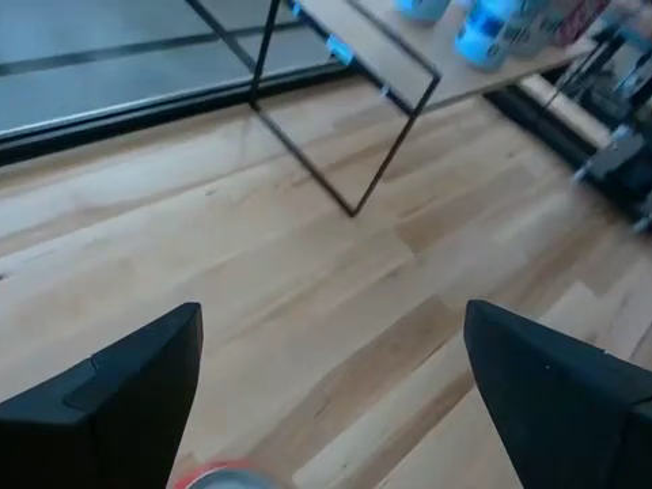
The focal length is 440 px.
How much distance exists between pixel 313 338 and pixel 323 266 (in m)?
0.079

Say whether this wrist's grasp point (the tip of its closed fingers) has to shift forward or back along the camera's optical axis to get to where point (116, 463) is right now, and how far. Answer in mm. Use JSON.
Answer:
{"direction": "back", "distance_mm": 45}

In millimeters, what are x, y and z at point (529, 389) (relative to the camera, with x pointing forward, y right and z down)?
(83, 37, 27)

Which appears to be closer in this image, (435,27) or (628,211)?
(435,27)

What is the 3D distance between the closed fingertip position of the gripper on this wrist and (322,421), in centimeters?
26.4

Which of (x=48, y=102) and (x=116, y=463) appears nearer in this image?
(x=116, y=463)

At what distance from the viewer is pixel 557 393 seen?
76 mm

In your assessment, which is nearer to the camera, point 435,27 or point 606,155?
point 435,27

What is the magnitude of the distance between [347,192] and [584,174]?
403 mm

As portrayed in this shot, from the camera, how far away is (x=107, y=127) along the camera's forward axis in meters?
0.435

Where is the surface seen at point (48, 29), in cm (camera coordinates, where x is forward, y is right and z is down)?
(177.5, -117.8, -91.4)

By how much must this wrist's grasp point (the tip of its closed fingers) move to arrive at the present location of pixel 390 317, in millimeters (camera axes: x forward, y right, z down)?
(317, 59, 50)

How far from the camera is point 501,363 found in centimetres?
9.1

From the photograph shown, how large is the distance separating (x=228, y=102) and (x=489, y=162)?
37.2cm

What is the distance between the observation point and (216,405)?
32.6 centimetres

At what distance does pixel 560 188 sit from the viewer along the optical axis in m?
0.661

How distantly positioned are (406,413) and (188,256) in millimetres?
235

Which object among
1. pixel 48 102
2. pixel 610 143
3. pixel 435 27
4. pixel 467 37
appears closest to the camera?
pixel 467 37

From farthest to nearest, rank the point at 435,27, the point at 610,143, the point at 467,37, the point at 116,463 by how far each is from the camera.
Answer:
the point at 610,143 → the point at 435,27 → the point at 467,37 → the point at 116,463

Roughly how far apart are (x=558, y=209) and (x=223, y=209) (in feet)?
1.522

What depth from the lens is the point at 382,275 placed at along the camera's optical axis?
0.455 meters

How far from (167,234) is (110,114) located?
155mm

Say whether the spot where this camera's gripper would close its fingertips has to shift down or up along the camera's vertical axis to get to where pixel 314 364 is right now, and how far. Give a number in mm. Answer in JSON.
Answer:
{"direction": "down", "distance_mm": 82}

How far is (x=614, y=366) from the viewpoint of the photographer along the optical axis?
0.073 meters

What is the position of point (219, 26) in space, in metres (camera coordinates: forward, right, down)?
(2.197, -0.544, -1.107)

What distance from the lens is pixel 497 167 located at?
0.640m

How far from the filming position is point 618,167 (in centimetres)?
67.7
